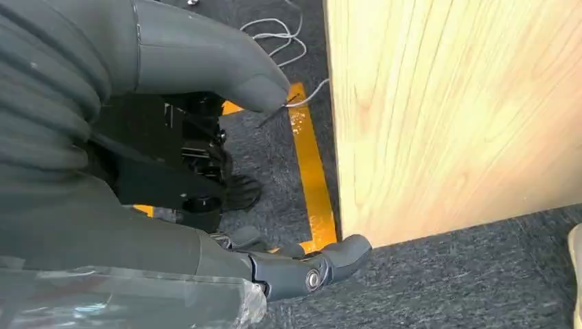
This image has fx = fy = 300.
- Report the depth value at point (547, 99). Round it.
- Roughly 32cm.
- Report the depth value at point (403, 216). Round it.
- Roughly 54cm.
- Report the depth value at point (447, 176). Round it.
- Roughly 43cm.
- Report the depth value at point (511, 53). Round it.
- Roughly 25cm.
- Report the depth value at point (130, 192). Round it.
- Roughly 31cm.
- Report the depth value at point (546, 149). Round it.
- Roughly 41cm.
